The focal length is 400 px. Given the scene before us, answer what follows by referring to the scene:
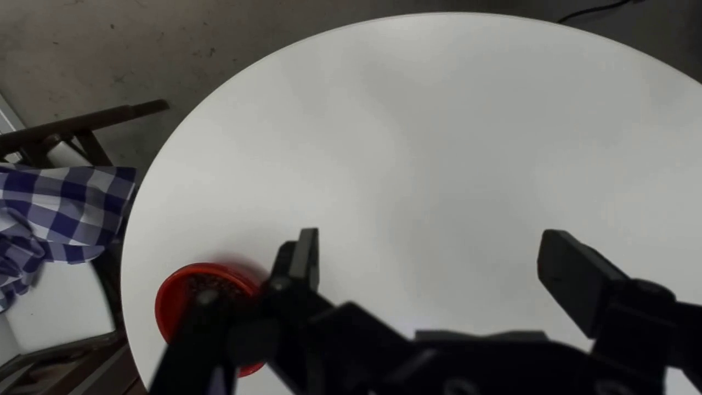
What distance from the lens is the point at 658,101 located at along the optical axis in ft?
1.242

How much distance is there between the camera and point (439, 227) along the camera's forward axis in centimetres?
46.6

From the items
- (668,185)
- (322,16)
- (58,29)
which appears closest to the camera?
(668,185)

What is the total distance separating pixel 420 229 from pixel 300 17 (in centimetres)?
100.1

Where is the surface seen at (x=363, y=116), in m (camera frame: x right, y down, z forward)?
(0.014, -0.093, 0.450)

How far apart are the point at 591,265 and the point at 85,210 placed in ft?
3.176

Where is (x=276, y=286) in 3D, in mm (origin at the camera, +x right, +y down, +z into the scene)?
(-21, 25, 113)

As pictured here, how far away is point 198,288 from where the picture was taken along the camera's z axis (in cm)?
54.9

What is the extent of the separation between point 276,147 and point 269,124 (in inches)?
1.11

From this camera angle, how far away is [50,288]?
956 mm

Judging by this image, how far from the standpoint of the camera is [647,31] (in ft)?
3.069

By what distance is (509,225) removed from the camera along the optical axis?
44.6 cm

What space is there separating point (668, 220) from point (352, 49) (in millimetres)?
367

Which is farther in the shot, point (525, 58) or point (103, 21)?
point (103, 21)

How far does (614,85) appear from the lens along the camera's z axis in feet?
1.260

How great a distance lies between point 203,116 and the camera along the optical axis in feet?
1.630

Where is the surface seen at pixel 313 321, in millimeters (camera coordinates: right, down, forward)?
(-9, 29, 94)

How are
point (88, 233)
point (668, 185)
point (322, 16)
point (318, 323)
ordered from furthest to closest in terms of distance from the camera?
point (322, 16)
point (88, 233)
point (668, 185)
point (318, 323)

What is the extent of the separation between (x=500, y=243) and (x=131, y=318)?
57.7 centimetres

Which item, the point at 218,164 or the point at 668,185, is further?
the point at 218,164

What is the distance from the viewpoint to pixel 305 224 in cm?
50.6

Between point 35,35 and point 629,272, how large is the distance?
1921mm
